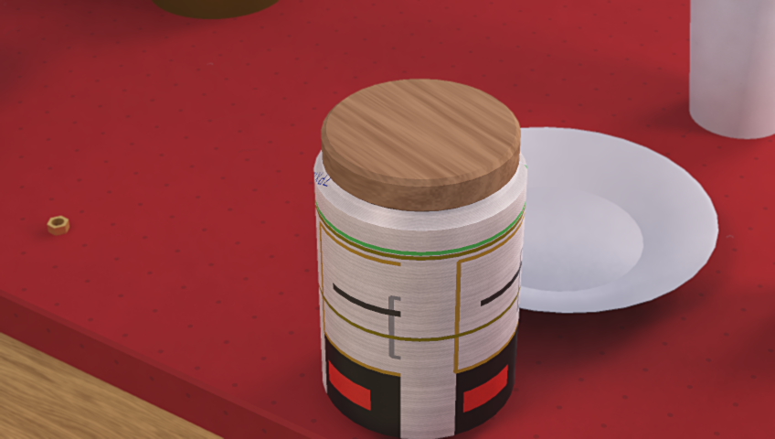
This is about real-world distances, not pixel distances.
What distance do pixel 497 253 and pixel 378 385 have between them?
0.08 meters

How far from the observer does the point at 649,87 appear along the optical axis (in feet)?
2.84

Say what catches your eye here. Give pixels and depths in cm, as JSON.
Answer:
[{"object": "jar", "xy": [419, 256], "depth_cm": 55.8}]

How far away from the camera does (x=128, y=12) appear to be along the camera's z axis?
949mm

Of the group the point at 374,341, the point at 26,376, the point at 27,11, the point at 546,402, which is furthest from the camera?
the point at 26,376

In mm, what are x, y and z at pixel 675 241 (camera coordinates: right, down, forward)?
(144, 11, 719)

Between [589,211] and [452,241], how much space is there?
214 millimetres

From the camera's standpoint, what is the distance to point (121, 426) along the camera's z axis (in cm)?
166.5

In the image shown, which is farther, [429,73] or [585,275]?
[429,73]

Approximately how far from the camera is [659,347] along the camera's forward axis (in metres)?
0.67

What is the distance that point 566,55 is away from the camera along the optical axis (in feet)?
2.95

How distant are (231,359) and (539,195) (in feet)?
0.65

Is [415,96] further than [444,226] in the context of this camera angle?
Yes

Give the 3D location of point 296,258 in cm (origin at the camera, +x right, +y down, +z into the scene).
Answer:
(-4.6, 2.0, 72.9)

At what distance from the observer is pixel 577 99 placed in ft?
2.81

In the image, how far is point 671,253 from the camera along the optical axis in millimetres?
711

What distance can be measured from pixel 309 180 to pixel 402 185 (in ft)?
0.81

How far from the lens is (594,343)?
674 millimetres
